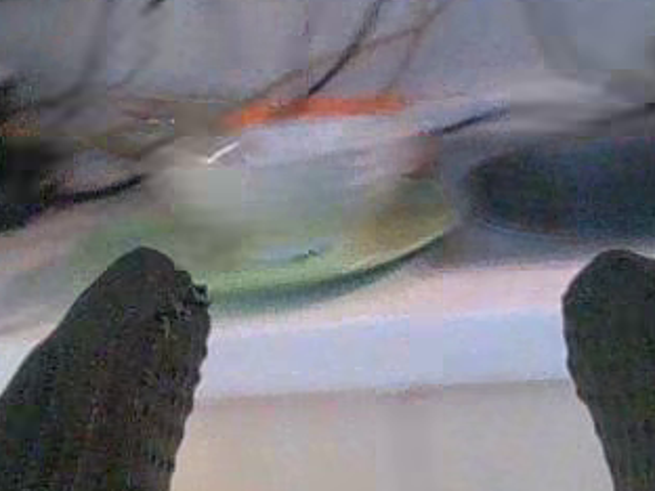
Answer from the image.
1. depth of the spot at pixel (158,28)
about 87.2 centimetres
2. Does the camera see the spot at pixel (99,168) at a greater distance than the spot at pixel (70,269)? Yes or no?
yes
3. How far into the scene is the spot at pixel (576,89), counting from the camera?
about 83.9 centimetres
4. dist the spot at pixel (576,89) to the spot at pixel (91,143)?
about 49.3 centimetres
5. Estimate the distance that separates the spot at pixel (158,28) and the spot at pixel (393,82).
about 24.7 centimetres
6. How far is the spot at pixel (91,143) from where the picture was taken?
about 88.5 centimetres
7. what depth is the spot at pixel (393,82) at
about 85.9 centimetres
